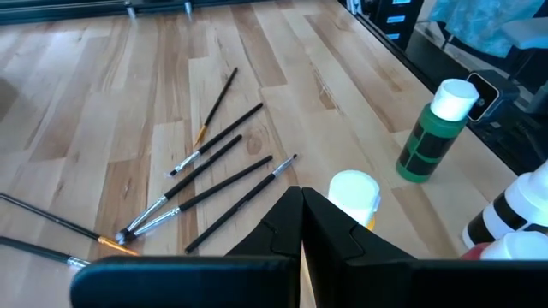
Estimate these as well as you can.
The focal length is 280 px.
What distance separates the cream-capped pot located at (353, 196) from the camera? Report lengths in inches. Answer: 5.6
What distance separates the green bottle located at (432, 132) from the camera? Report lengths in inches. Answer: 8.8
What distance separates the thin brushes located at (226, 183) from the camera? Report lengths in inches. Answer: 10.5
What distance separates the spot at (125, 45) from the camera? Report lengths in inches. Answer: 17.9
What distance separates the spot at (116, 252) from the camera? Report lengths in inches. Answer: 8.8
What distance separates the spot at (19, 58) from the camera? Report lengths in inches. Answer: 16.8
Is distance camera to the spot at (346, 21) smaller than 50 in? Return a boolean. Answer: True
